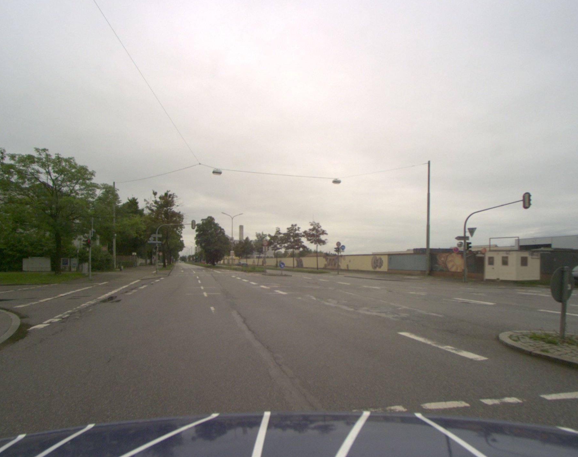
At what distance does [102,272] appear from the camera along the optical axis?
31093mm

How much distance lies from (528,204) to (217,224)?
52970 mm

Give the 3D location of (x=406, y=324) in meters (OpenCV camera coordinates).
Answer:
(2.87, 2.38, 7.25)

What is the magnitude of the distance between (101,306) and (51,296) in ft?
17.5

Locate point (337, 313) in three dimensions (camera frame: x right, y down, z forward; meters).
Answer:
(1.42, 2.53, 8.64)

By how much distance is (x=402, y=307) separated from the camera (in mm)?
9682

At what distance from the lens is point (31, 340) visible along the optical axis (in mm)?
5597

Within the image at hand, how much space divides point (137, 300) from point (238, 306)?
15.7 feet

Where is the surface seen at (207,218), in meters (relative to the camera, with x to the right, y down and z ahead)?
(-17.79, -1.96, 62.99)

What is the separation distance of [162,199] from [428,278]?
42.9 meters

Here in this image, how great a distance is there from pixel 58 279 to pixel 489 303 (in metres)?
27.6

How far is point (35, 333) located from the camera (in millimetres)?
6155

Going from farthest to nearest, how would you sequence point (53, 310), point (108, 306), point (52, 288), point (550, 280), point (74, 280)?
point (550, 280) → point (74, 280) → point (52, 288) → point (108, 306) → point (53, 310)

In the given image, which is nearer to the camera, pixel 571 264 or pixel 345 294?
pixel 345 294

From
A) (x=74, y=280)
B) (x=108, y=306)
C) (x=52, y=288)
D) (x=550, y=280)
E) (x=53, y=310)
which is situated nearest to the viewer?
(x=53, y=310)

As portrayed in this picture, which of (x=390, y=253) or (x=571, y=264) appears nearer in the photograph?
(x=571, y=264)

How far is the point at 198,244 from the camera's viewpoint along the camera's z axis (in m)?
63.0

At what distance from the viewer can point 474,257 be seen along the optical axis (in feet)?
85.2

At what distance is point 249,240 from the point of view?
78.6m

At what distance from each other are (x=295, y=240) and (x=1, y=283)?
117 ft

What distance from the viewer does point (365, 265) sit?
39.9 meters

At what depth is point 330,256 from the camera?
4869cm

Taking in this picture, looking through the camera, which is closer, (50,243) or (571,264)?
(571,264)
